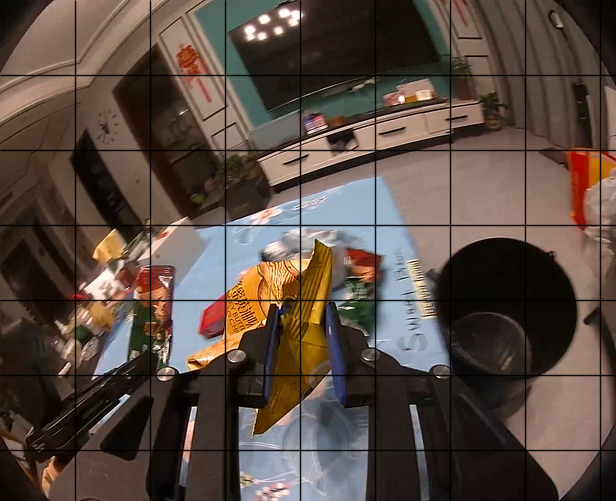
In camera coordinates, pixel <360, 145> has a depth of 6 feet.
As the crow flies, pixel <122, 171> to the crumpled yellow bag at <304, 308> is 11 feet.
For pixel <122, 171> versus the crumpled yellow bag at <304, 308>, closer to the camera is the crumpled yellow bag at <304, 308>.
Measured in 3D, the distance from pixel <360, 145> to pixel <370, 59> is 3 feet.
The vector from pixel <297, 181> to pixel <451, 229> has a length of 5 feet.
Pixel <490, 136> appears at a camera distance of 5 feet.
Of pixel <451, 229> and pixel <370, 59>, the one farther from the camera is pixel <370, 59>.
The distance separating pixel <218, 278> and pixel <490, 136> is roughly 8 feet.
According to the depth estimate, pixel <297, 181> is 7 feet from the camera.
